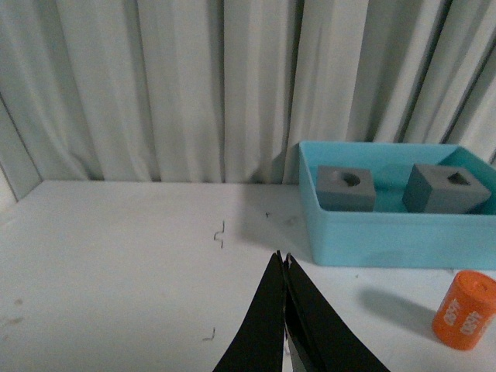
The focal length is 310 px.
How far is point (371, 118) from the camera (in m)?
0.589
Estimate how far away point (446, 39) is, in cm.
50.0
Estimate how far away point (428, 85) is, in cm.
54.2
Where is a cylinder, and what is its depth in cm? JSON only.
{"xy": [464, 310], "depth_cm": 32.4}
